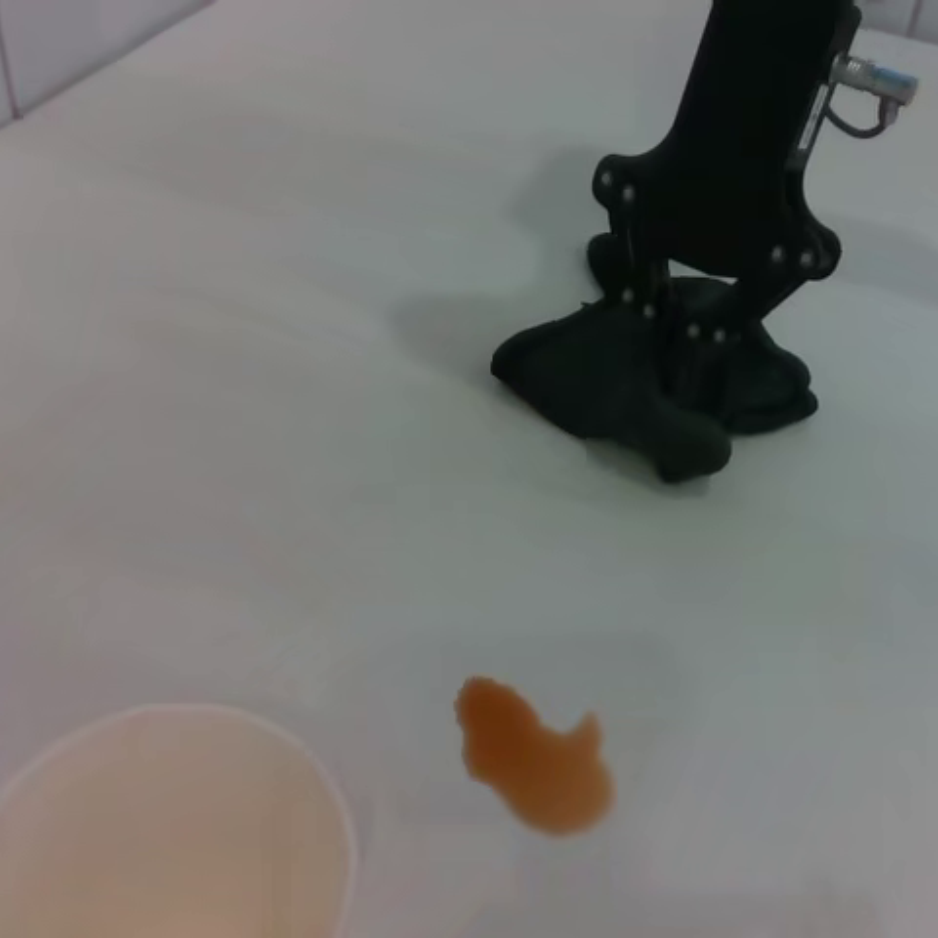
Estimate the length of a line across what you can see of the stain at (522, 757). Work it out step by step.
Real size ≈ 4.5 cm
Edge pixels: (465, 738), (613, 789)
Apparent size = √((613 - 465)² + (789 - 738)²) = 157 px
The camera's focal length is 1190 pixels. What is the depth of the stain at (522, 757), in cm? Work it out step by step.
Depth = focal length · real size / apparent size = 1190 · 4.5 / 157 = 34.1 cm
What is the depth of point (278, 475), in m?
0.415
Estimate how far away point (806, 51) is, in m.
0.361
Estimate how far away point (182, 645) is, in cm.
35.7
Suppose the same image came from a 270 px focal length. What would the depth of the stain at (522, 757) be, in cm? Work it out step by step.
Depth = focal length · real size / apparent size = 270 · 4.5 / 157 = 7.7 cm
